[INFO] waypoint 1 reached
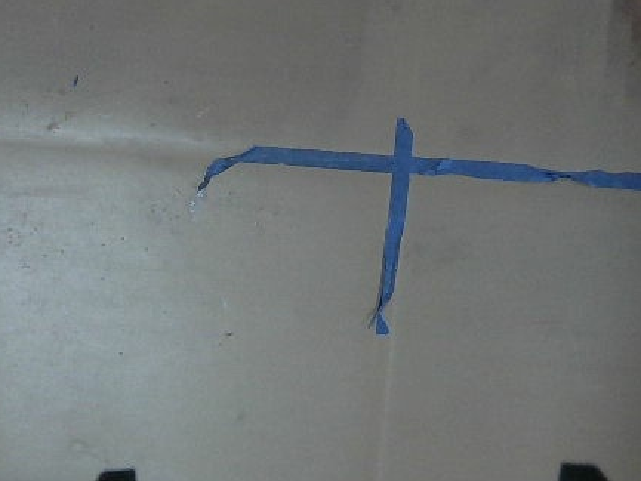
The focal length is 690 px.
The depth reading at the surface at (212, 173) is 41cm.
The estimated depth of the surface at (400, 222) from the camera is 41cm.
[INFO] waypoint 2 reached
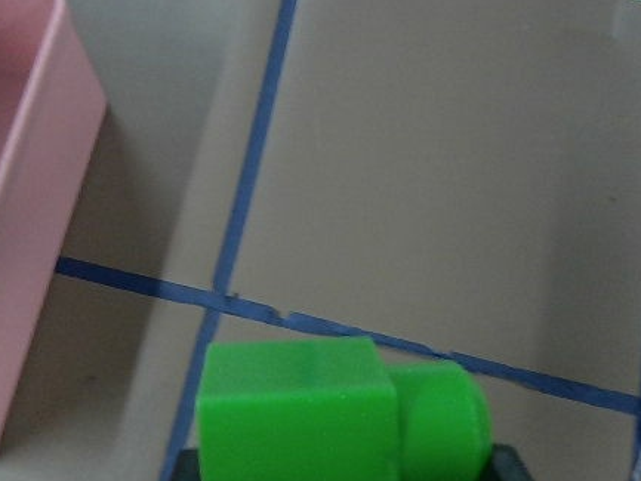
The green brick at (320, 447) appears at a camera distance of 13cm.
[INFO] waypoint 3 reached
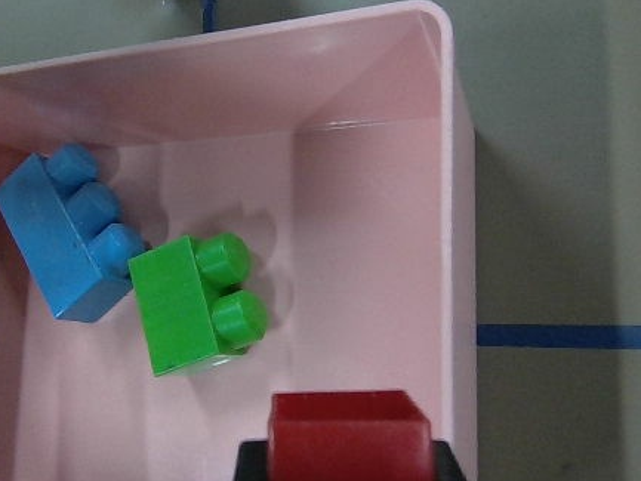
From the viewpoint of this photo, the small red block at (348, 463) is 13cm away.
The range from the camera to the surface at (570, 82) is 32cm.
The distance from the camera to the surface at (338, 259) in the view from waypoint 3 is 35cm.
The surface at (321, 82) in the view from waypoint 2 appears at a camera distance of 41cm.
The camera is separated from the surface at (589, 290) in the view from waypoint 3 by 31cm.
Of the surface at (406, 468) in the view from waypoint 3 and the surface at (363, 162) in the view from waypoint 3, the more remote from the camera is the surface at (363, 162) in the view from waypoint 3.
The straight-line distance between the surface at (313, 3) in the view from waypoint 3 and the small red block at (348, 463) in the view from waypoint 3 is 30cm.
